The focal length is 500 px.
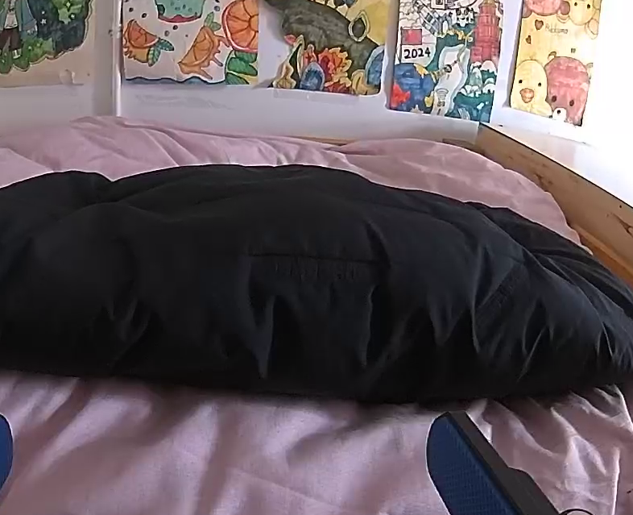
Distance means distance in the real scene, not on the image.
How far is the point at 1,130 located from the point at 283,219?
0.885 metres

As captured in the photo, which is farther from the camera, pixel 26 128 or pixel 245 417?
pixel 26 128

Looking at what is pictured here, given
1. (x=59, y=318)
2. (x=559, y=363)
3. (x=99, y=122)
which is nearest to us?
(x=59, y=318)

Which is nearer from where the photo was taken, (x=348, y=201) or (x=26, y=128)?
(x=348, y=201)

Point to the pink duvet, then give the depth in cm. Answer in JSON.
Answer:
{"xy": [213, 502], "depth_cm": 17.2}

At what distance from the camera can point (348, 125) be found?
0.928 meters

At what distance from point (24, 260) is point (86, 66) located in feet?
2.551

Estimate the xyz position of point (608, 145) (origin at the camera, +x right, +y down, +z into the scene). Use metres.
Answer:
(0.712, -0.262, 1.022)

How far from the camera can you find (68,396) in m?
0.189

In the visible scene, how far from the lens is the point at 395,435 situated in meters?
0.224

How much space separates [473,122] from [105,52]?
0.725m

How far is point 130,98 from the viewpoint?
2.760 feet

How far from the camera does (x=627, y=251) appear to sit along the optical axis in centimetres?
54.1

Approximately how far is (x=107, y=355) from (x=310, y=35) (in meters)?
0.800

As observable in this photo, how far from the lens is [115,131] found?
679 mm

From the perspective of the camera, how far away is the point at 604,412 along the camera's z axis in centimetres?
26.3

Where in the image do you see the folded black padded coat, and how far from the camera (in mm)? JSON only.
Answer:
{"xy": [262, 284], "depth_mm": 192}

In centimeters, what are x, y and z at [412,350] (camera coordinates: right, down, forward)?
(4.3, 4.0, 21.3)

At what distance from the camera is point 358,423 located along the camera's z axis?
0.224m
